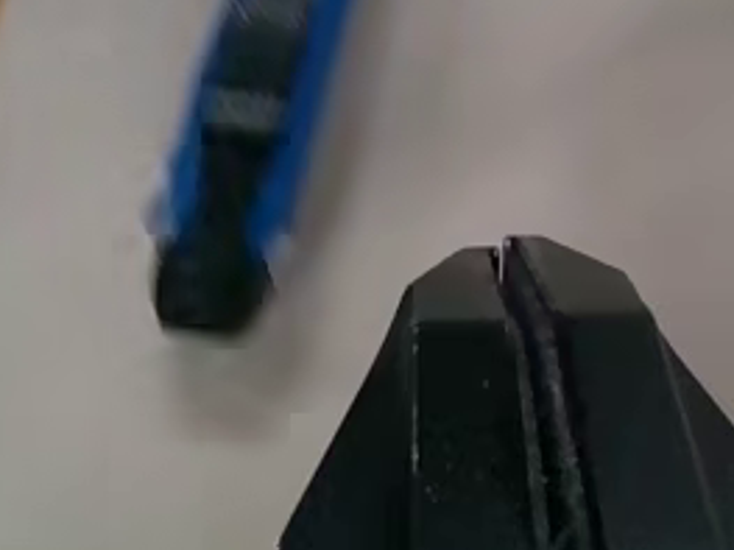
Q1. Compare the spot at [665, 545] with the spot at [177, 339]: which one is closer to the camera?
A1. the spot at [665, 545]

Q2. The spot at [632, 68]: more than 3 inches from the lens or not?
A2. yes

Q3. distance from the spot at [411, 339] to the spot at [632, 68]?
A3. 2.8 inches

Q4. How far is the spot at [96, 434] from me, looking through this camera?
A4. 4.8 inches

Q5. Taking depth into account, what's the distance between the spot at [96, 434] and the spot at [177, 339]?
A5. 0.5 inches

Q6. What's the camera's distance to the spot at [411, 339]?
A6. 2.9 inches

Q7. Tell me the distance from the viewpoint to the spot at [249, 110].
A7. 4.8 inches

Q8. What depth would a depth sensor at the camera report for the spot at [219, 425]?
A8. 4.8 inches

